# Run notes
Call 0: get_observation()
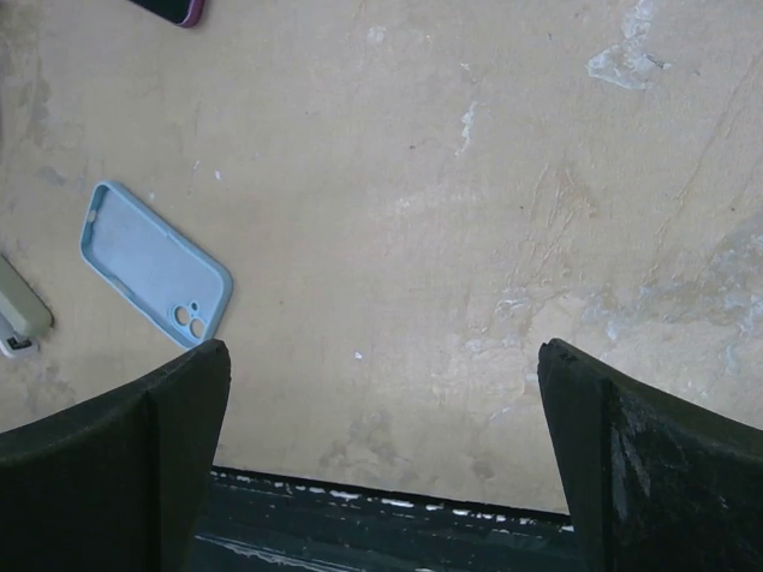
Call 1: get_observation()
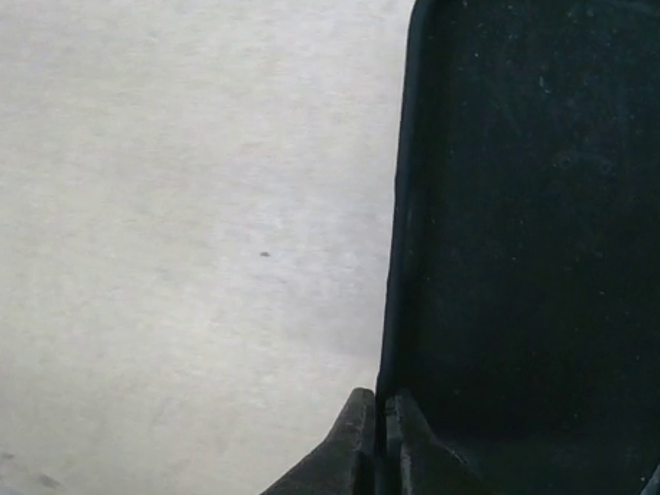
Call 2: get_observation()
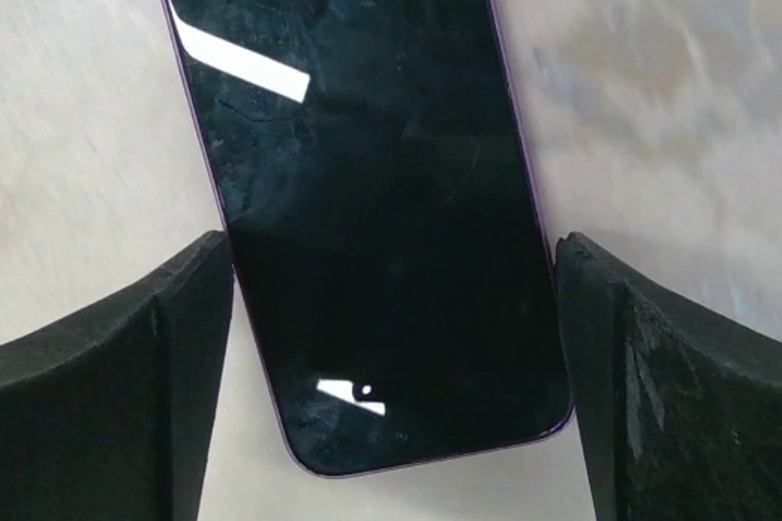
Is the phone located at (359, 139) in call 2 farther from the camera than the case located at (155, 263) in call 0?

No.

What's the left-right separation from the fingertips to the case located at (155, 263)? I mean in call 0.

Left: 7.3 inches.

